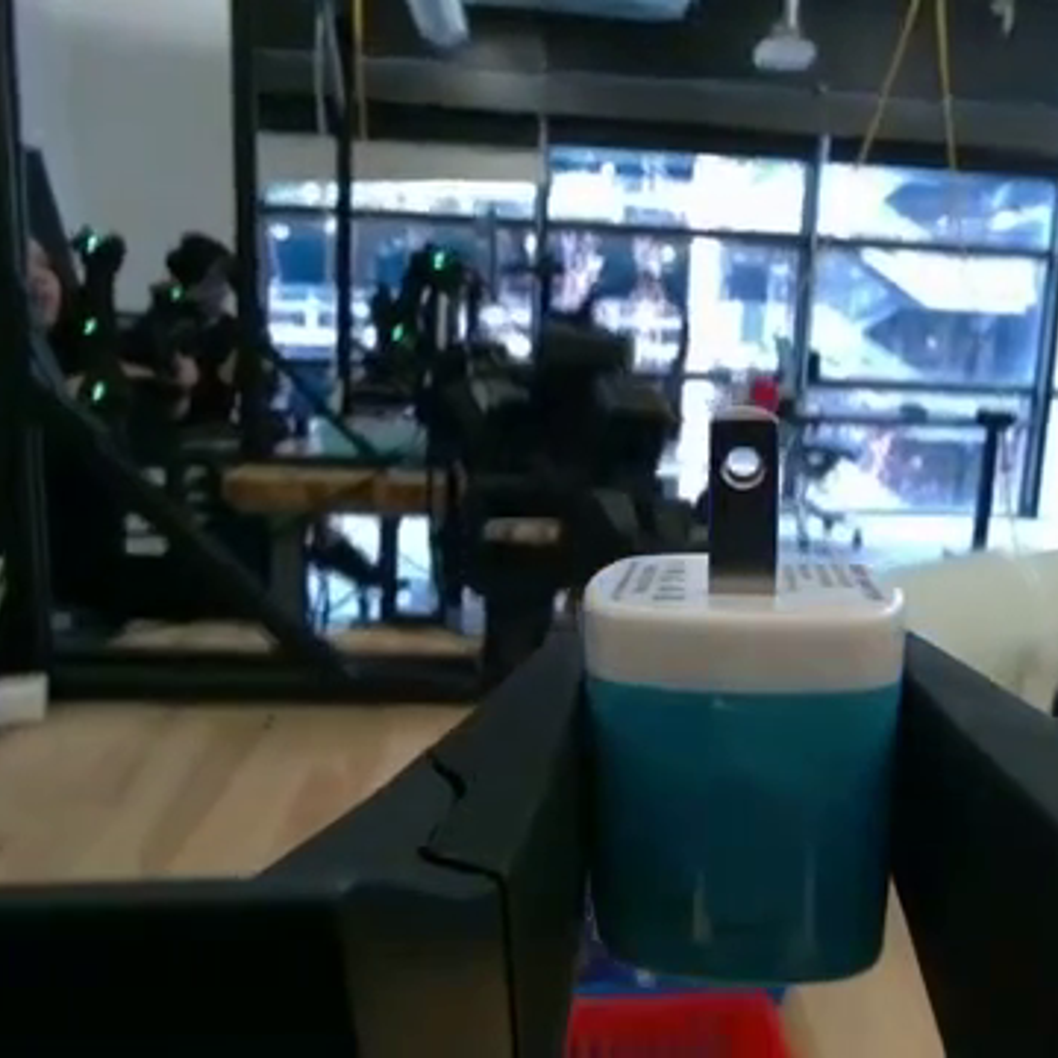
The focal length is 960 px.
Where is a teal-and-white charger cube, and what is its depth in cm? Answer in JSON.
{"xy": [750, 677], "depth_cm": 8.4}
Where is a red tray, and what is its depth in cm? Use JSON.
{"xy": [683, 1015], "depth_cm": 33.6}
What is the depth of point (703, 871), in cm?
8.4
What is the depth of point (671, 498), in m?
0.556
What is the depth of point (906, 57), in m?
4.238
